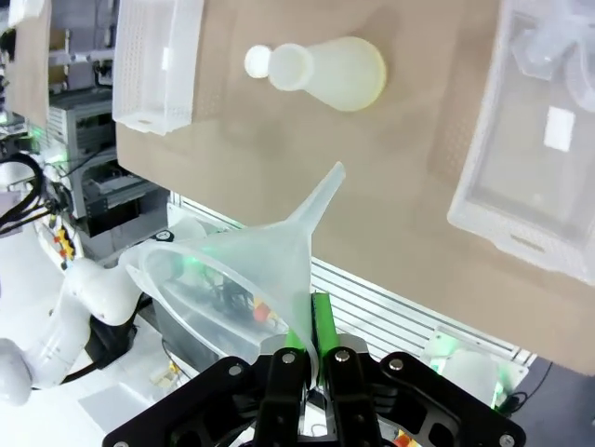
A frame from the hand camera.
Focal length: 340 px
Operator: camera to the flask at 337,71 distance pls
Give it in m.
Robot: 0.327 meters
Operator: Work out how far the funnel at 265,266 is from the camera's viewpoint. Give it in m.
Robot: 0.137 meters
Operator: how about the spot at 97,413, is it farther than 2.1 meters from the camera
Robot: no
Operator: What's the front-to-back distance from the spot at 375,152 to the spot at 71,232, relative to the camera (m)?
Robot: 1.106 meters
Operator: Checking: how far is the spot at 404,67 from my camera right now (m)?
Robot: 0.394 meters
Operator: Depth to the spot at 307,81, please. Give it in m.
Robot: 0.305 meters
